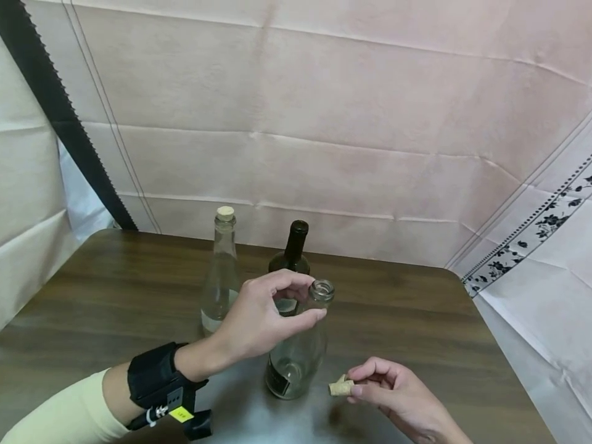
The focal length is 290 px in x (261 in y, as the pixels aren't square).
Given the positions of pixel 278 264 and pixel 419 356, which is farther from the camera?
pixel 419 356

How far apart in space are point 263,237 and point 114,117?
432mm

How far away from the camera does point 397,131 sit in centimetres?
54.2

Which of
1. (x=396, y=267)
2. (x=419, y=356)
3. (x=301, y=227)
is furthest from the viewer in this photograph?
(x=396, y=267)

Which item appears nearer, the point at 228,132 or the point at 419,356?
the point at 228,132

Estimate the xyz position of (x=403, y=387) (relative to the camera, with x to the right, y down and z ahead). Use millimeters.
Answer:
(144, 244, 391)

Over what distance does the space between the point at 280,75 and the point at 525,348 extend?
85.5cm

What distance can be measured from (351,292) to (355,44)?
1.873 ft

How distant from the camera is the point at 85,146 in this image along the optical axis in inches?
21.26

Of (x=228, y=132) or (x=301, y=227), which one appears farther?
(x=228, y=132)

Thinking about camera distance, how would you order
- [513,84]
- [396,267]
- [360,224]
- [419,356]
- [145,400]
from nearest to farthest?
[145,400], [513,84], [419,356], [360,224], [396,267]

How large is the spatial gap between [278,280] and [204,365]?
12.2 centimetres

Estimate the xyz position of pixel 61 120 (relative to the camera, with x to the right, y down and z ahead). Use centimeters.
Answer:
(-39.6, -19.1, 48.8)

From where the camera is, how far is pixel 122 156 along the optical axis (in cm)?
56.6

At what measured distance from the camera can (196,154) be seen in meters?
0.58

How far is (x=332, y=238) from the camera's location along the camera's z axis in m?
0.76

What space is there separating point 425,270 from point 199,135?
2.376 ft

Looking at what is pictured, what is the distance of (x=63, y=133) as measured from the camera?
508 millimetres

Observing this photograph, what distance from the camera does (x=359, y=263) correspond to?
82.5 cm

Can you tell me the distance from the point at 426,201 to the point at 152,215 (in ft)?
2.15

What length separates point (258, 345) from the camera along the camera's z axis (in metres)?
0.31

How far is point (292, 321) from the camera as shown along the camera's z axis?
0.32 meters

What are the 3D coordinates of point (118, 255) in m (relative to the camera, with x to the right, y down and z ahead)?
(-0.438, 0.093, 0.714)
